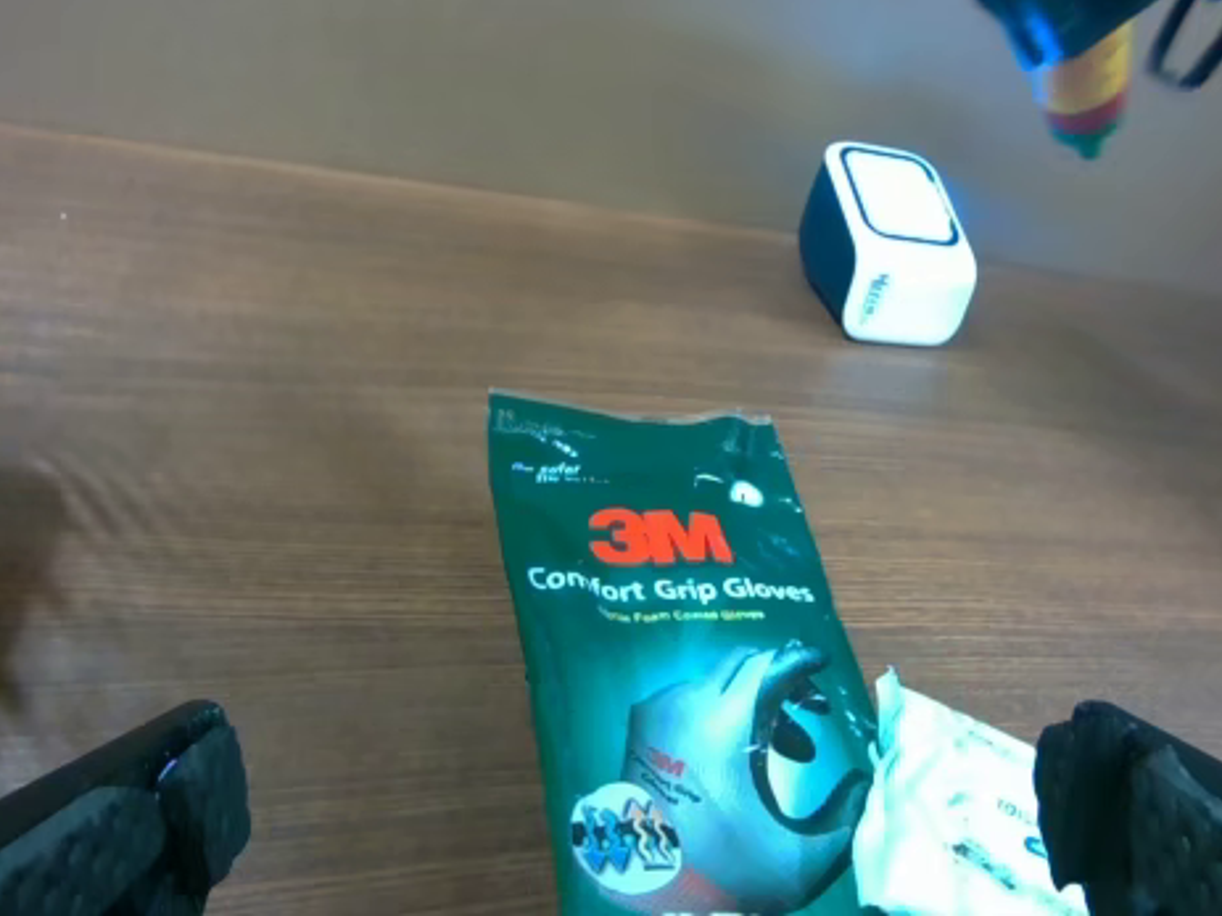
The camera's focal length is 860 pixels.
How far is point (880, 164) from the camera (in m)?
0.569
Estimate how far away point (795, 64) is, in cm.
58.7
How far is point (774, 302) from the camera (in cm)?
56.9
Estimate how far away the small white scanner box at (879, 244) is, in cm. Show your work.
Actual span ≈ 10.9 cm
Edge pixels: (801, 244), (967, 244)
Span in pixels = 967 - 801 = 166 px
Depth = focal length * actual span / span in pixels = 860 * 10.9 / 166 = 56.5 cm
